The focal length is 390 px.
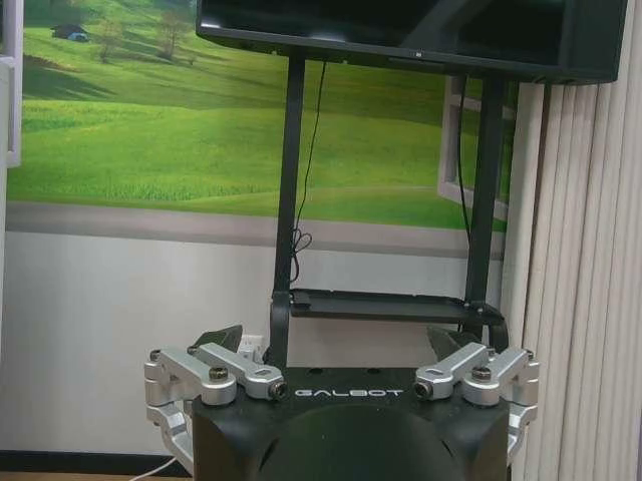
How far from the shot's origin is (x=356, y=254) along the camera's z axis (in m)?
1.14

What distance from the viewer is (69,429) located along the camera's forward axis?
1133 millimetres

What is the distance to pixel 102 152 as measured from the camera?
1.09 meters

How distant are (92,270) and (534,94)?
129.6 centimetres

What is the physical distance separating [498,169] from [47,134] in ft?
4.03

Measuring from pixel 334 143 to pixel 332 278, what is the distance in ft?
1.27

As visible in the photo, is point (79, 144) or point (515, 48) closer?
point (515, 48)

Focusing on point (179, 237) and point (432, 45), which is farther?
point (179, 237)

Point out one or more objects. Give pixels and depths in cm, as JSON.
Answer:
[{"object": "black metal TV stand", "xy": [291, 199], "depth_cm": 98.4}, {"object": "dark screen", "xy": [421, 31], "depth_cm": 86.9}]

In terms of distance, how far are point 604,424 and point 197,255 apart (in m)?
1.21

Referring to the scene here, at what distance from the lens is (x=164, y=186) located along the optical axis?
1.10 m

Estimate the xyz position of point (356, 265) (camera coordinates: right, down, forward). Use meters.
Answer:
(0.119, 0.063, 1.147)

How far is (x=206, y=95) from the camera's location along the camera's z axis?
1.09 meters

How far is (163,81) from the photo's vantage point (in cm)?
108.5

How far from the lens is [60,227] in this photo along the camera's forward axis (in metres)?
1.09

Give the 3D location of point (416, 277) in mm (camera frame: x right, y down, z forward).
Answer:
(299, 99, 1160)

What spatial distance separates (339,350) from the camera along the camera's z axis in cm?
116.0
